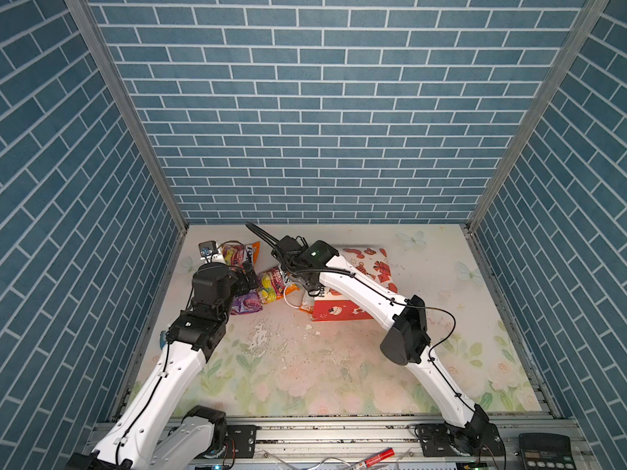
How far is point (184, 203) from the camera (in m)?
1.210
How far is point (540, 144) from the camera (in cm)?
90.6
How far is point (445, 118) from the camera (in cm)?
94.2
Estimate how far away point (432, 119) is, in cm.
94.5
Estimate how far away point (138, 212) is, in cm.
98.9
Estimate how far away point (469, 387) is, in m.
0.842
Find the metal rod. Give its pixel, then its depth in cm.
(311, 469), 70.5 cm
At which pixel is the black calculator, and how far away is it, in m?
(549, 468), 0.698 m
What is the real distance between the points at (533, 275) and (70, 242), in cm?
125.9
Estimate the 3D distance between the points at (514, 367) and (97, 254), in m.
1.195
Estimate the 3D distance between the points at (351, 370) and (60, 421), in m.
0.696
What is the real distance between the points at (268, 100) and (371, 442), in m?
0.980
